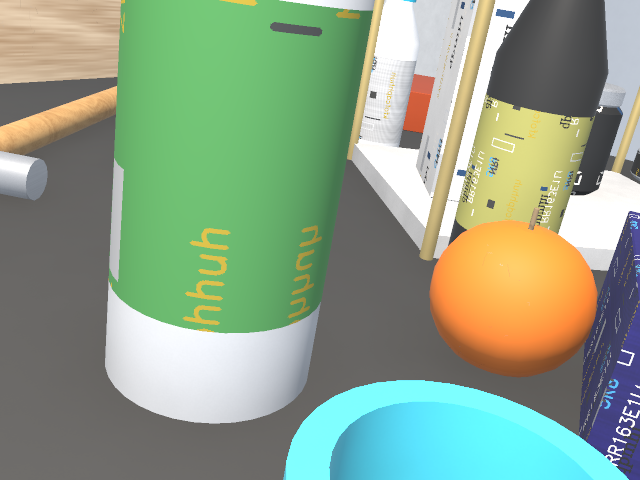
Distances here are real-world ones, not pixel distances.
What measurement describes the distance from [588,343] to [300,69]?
0.23 meters

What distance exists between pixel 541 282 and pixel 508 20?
25.3cm

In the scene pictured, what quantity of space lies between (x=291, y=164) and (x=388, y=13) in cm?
45.6

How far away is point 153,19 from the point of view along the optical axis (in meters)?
0.21

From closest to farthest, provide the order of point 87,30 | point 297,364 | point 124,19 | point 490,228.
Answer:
point 124,19, point 297,364, point 490,228, point 87,30

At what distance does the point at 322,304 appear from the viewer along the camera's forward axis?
0.36 meters

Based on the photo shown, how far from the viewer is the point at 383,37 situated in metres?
0.63

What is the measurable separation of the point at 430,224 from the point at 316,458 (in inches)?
10.90

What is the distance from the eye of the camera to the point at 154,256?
0.772 ft

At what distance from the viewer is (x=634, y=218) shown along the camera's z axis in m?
0.34

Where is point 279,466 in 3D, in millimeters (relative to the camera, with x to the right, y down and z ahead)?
(-15, 81, 241)

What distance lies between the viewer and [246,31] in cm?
20.3

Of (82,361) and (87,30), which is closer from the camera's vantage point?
(82,361)

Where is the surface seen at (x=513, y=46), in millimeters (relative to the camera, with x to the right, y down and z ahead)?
(102, -102, 355)

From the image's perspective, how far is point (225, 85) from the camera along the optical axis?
209 mm

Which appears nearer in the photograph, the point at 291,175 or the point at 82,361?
the point at 291,175

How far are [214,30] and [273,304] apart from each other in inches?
3.84

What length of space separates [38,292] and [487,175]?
24.2 centimetres

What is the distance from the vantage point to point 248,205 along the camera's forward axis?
225 mm

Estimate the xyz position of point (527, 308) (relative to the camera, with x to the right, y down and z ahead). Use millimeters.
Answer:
(88, 29, 285)

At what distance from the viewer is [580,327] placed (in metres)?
0.29

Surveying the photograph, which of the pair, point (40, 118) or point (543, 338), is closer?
point (543, 338)

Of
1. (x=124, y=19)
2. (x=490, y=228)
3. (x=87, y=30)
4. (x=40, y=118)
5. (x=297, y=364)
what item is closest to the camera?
(x=124, y=19)
